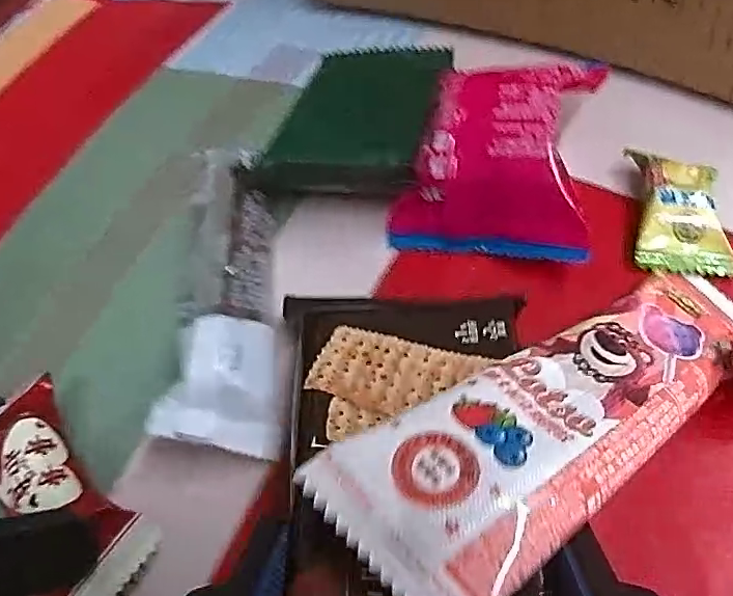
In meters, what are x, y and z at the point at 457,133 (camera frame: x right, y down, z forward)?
(0.025, -0.046, 0.174)

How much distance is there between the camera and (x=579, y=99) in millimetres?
214

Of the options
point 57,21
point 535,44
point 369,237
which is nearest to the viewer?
point 369,237

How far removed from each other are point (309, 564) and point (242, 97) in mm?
190

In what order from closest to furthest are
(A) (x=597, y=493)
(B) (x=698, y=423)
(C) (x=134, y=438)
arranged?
(A) (x=597, y=493)
(B) (x=698, y=423)
(C) (x=134, y=438)

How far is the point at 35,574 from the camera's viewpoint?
0.108 metres

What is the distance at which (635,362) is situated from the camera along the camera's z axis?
0.413 ft

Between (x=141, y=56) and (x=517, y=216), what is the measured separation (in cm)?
20.6

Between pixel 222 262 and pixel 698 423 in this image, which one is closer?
pixel 698 423

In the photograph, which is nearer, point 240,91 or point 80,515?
point 80,515

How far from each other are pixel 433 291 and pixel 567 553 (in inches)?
3.65

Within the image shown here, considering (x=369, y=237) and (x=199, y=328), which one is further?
(x=369, y=237)

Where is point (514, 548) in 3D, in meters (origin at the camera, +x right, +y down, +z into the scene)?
(0.024, 0.040, 0.095)

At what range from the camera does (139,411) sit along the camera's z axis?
0.168 meters

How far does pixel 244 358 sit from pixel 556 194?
0.092 metres

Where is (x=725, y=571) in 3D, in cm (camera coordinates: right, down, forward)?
(8.2, 6.2, 12.1)

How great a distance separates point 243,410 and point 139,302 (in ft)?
0.195

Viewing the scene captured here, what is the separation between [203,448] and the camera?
15.9cm

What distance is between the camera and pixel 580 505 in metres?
0.103

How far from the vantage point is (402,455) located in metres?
0.104

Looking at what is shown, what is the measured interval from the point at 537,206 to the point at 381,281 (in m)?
0.048

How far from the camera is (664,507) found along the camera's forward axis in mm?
132

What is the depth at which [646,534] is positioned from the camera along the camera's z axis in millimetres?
130
